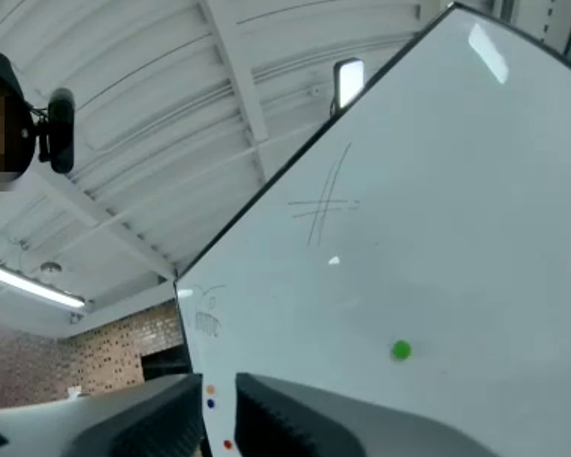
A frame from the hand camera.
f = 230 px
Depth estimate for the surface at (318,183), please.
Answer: Around 53.1cm
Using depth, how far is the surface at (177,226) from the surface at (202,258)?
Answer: Around 190.3cm
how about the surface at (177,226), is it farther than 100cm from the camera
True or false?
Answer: True
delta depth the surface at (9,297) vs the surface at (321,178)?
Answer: Around 109.9cm
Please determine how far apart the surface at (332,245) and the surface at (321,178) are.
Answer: Around 15.4cm
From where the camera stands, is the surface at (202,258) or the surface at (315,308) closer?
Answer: The surface at (315,308)
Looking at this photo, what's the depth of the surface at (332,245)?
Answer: Around 47.6cm
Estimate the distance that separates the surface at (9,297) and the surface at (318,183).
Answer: Around 419.0cm
